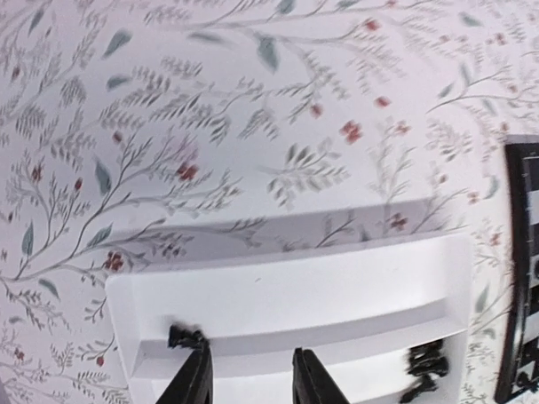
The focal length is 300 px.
The distance separating the white shallow tray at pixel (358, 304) from the fingertips is 14.8 centimetres.
